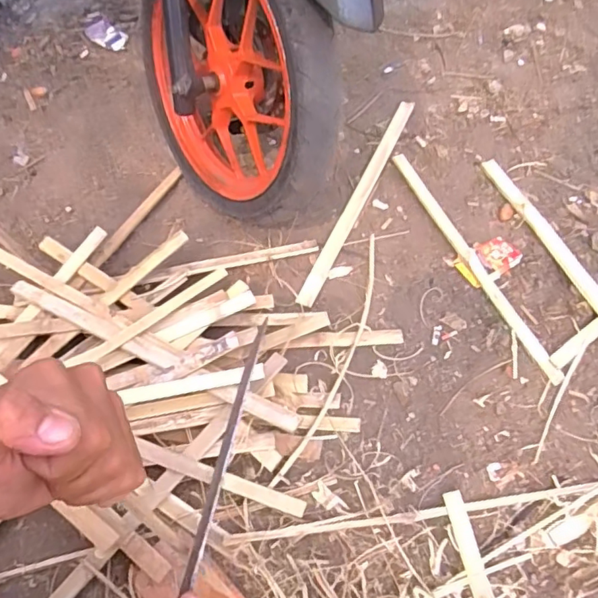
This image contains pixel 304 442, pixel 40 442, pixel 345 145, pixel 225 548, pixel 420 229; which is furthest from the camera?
pixel 345 145

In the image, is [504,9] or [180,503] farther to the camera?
[504,9]

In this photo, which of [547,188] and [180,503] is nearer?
[180,503]

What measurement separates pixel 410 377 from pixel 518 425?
0.172m

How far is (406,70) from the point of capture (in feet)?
4.096

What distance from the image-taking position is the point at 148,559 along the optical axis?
677 millimetres

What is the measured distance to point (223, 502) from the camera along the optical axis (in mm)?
756

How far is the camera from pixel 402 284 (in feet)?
3.086

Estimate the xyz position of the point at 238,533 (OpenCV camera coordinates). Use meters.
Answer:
(-0.082, 0.320, 0.737)

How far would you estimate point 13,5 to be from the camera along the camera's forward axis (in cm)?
139.1

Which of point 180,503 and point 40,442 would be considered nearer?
point 40,442

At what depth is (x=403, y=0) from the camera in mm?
1341

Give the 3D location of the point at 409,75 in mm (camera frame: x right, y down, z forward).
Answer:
(252, -511, 1240)

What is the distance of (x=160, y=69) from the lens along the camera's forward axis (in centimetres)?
99.5

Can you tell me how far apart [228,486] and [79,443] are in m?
0.547

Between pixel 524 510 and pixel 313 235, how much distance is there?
56.1cm

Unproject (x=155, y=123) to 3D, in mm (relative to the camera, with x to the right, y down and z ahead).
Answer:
(-312, -380, 1173)

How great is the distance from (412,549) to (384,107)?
2.902ft

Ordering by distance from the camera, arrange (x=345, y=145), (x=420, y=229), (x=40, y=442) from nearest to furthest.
1. (x=40, y=442)
2. (x=420, y=229)
3. (x=345, y=145)

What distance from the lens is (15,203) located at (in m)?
1.069

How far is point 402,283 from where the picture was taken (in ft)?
3.089

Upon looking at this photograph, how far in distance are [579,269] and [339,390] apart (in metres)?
0.482

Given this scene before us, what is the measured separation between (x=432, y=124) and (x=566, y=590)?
882mm
